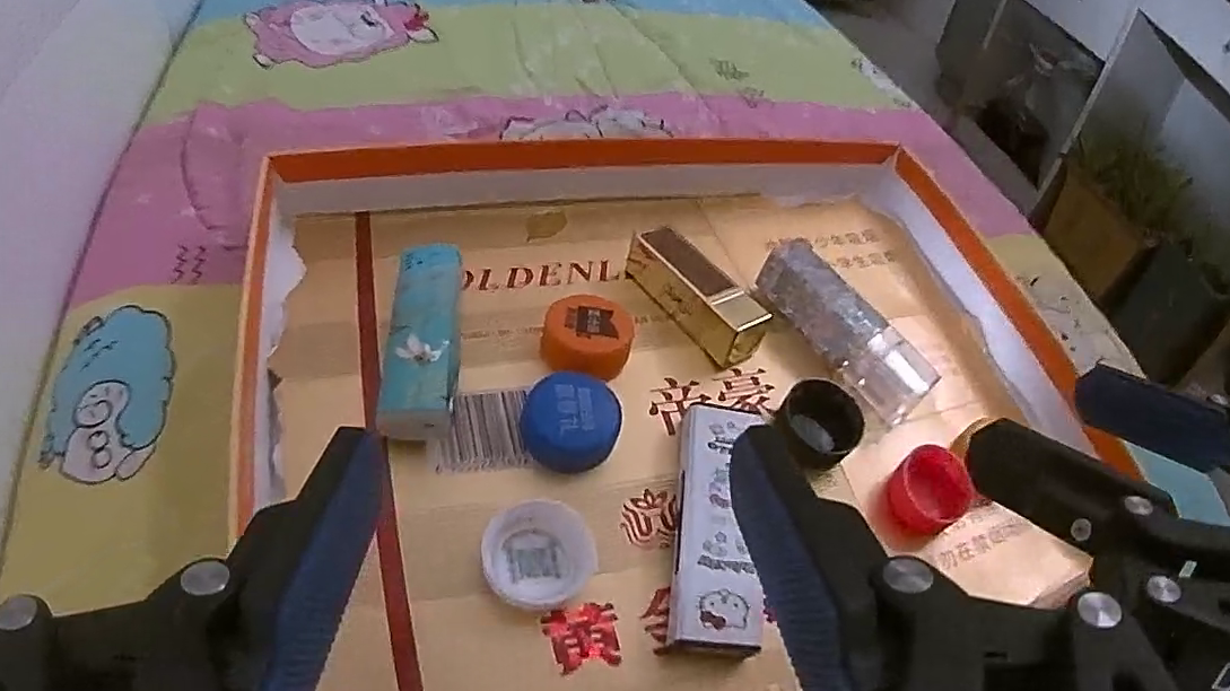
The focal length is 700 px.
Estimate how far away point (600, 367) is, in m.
0.220
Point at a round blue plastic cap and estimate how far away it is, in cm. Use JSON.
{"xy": [570, 425], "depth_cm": 19.8}
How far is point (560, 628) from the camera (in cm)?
16.8
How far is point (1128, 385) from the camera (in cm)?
15.0
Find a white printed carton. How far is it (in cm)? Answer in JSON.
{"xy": [720, 543], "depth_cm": 17.8}
